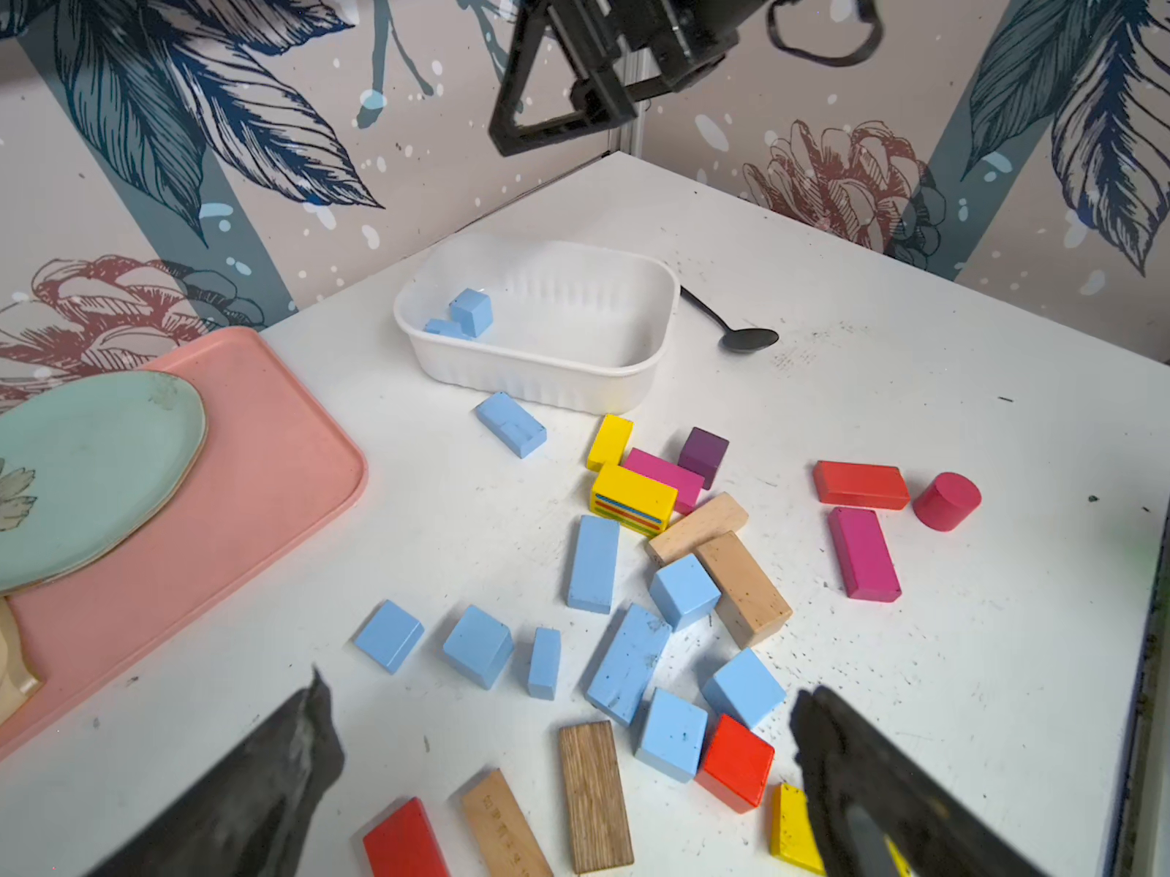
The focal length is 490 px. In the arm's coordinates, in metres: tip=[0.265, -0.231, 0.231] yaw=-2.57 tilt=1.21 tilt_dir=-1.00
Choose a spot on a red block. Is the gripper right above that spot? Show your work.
Red block: pixel (736, 761)
Going straight down, the gripper lands at: (558, 836)
Gap right in the picture ≈ 0.092 m
Gap up in the picture ≈ 0.026 m
Picture right, in the arm's axes = (cos(yaw), sin(yaw)) = (cos(-2.57), sin(-2.57)) = (-0.841, -0.541)
Picture up, in the arm's axes = (-sin(yaw), cos(yaw)) = (0.541, -0.841)
Move = gap right × picture right + gap up × picture up = 0.092 × (-0.841, -0.541) + 0.026 × (0.541, -0.841) = (-0.063, -0.072) m
New position = tip + move = (0.265, -0.231) + (-0.063, -0.072) = (0.202, -0.303) m
Distance to move = √((-0.063)² + (-0.072)²) = 0.096 m
Lined up (within 0.02 m)? 0.096 ≥ 0.02, so no
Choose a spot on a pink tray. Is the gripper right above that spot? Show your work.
Pink tray: pixel (224, 515)
Going straight down, the gripper lands at: (558, 836)
Gap right in the picture ≈ -0.253 m
Gap up in the picture ≈ 0.182 m
Picture right, in the arm's axes = (cos(yaw), sin(yaw)) = (cos(-2.57), sin(-2.57)) = (-0.841, -0.541)
Picture up, in the arm's axes = (-sin(yaw), cos(yaw)) = (0.541, -0.841)
Move = gap right × picture right + gap up × picture up = -0.253 × (-0.841, -0.541) + 0.182 × (0.541, -0.841) = (0.311, -0.016) m
New position = tip + move = (0.265, -0.231) + (0.311, -0.016) = (0.576, -0.247) m
Distance to move = √(0.311² + (-0.016)²) = 0.311 m
Lined up (within 0.02 m)? 0.311 ≥ 0.02, so no
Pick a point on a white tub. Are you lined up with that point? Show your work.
White tub: pixel (536, 377)
Going straight down, the gripper lands at: (558, 836)
Gap right in the picture ≈ -0.018 m
Gap up in the picture ≈ 0.286 m
Picture right, in the arm's axes = (cos(yaw), sin(yaw)) = (cos(-2.57), sin(-2.57)) = (-0.841, -0.541)
Picture up, in the arm's axes = (-sin(yaw), cos(yaw)) = (0.541, -0.841)
Move = gap right × picture right + gap up × picture up = -0.018 × (-0.841, -0.541) + 0.286 × (0.541, -0.841) = (0.170, -0.231) m
New position = tip + move = (0.265, -0.231) + (0.170, -0.231) = (0.435, -0.462) m
Distance to move = √(0.170² + (-0.231)²) = 0.287 m
Lined up (within 0.02 m)? 0.287 ≥ 0.02, so no
